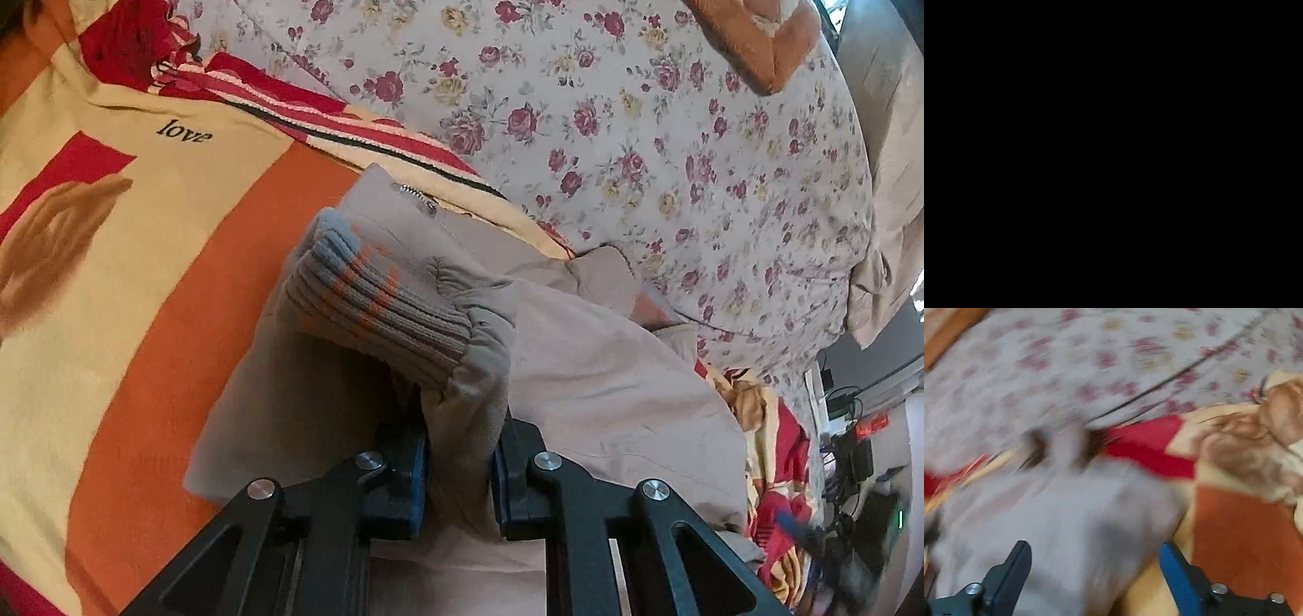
* **depth reading for the spot at x=941, y=488:** 0.491 m.
* **the blanket located at x=1249, y=538 depth:** 0.156 m.
* **which farther the spot at x=933, y=353 vs the spot at x=1216, y=485:** The spot at x=933, y=353.
* **dist the spot at x=1249, y=606 to the blanket located at x=1249, y=538:** 0.121 m.
